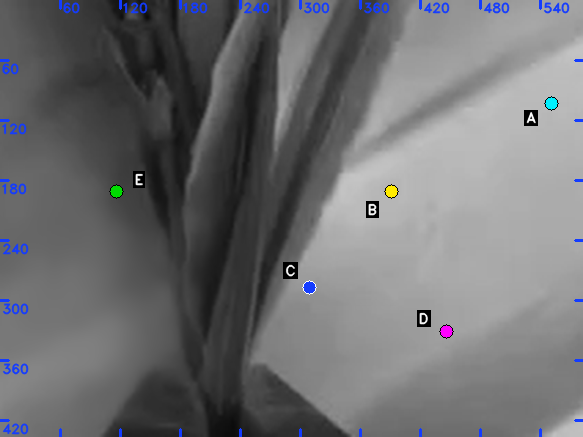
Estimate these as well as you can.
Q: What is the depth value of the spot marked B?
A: 11.5 cm
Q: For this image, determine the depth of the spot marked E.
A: 10.6 cm
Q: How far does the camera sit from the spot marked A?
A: 12.3 cm
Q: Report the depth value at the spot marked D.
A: 11.7 cm
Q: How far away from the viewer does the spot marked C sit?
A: 11.1 cm
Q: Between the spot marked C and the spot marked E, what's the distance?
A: 2.6 cm
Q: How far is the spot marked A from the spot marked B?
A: 2.5 cm
